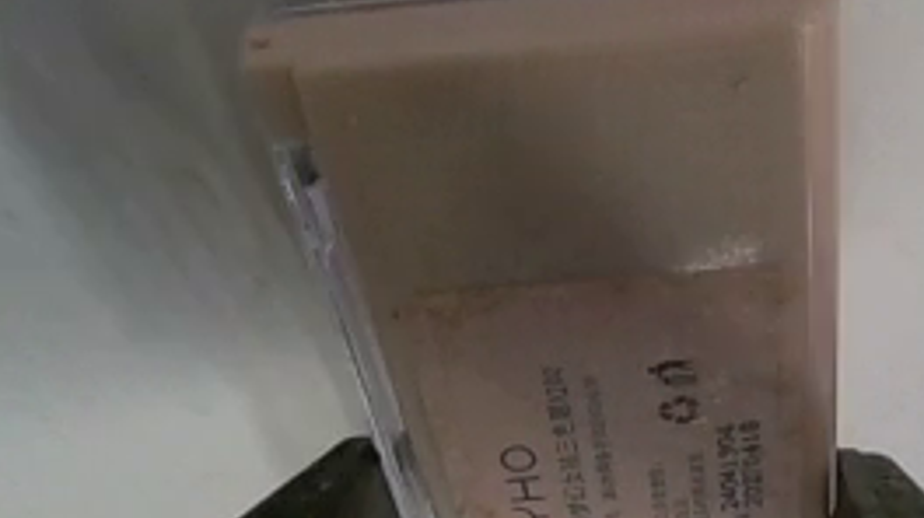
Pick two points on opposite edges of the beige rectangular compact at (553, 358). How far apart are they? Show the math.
Actual size ≈ 4.3 cm
Edges: (363, 379), (833, 329)
Apparent size = √((833 - 363)² + (379 - 329)²) = 473 px
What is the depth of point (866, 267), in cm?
17.1
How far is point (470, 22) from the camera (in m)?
0.106
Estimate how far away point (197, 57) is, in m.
0.125
